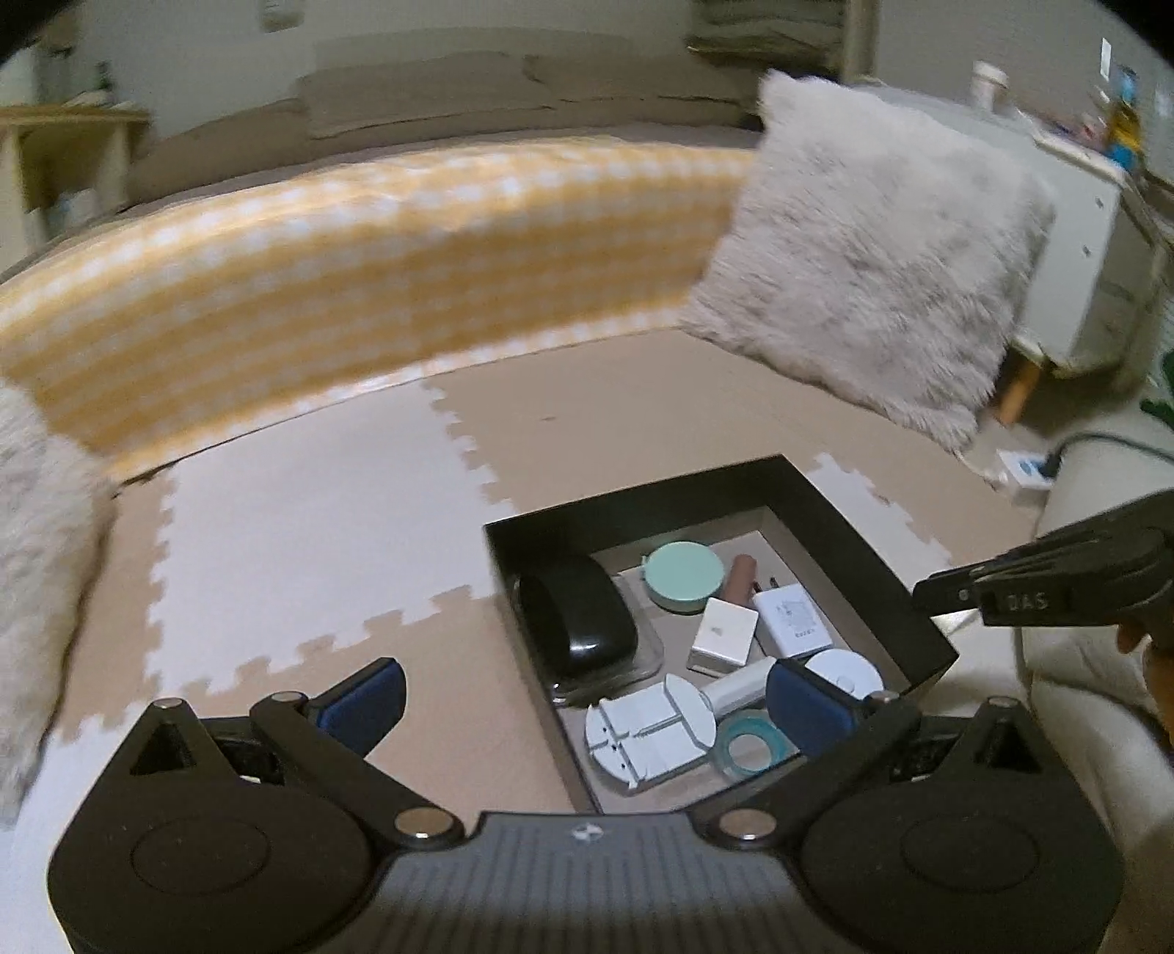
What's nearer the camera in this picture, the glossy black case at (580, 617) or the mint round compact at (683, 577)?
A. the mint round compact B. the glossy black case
B
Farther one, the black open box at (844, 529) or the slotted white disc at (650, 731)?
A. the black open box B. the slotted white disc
A
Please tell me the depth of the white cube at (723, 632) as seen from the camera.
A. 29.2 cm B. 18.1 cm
A
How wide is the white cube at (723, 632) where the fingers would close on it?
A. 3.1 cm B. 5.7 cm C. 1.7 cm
A
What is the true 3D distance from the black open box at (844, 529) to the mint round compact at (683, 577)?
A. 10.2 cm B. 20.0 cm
A
